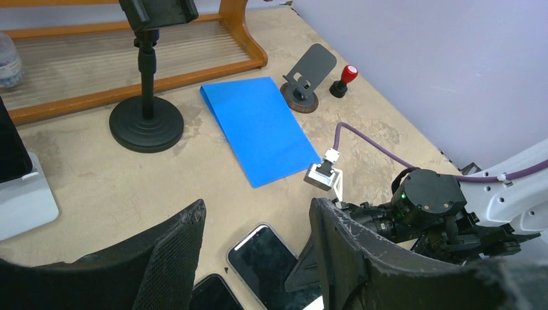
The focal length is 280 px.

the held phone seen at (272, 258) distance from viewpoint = 15.8 inches
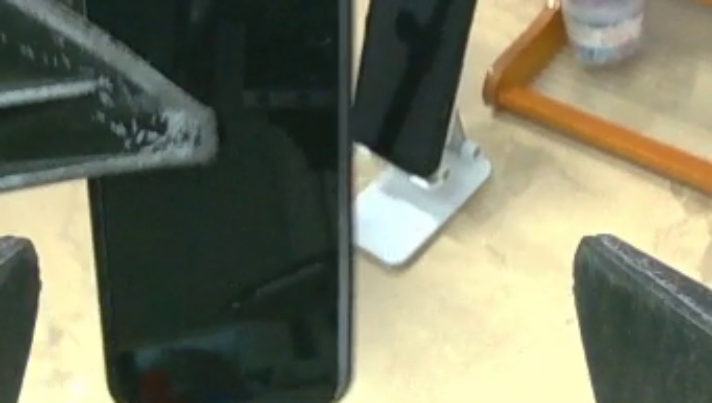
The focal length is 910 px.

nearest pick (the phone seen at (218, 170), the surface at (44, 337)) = the phone seen at (218, 170)
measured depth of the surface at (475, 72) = 28.8 inches
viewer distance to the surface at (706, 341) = 4.1 inches
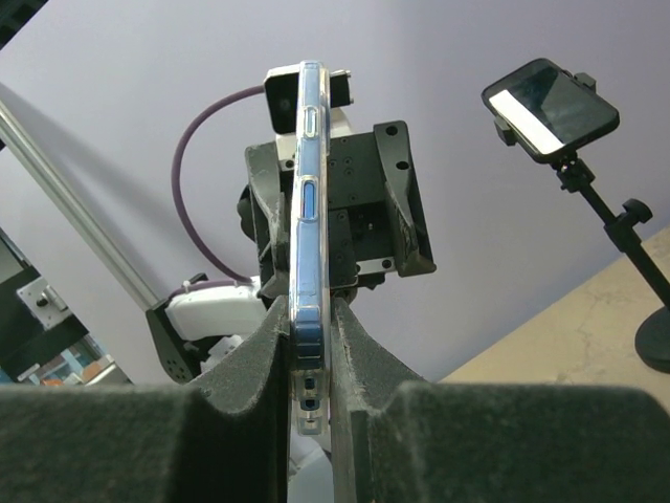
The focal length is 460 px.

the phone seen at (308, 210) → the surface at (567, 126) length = 14.4 inches
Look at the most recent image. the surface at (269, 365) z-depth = 3.5 inches
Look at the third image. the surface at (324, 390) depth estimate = 4.8 inches
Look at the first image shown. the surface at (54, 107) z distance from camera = 15.7 inches
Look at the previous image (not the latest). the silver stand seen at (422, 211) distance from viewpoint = 25.1 inches
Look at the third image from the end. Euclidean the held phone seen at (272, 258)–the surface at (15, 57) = 18.1 inches
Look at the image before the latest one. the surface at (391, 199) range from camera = 25.6 inches
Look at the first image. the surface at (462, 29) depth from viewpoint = 24.5 inches
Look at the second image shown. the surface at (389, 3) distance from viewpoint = 22.5 inches
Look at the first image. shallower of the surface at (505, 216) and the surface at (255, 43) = the surface at (505, 216)
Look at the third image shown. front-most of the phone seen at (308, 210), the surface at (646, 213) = the phone seen at (308, 210)
